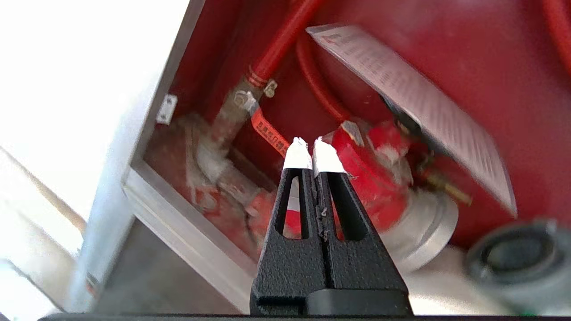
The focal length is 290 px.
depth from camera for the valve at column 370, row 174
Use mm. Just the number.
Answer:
267
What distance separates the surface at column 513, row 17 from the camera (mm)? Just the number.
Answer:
265
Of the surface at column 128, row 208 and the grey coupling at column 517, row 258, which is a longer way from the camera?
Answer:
surface at column 128, row 208
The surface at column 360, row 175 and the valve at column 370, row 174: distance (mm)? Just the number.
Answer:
9
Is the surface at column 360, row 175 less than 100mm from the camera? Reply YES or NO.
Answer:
NO
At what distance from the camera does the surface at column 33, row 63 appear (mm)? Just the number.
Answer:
686
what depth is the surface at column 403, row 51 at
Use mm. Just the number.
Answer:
319
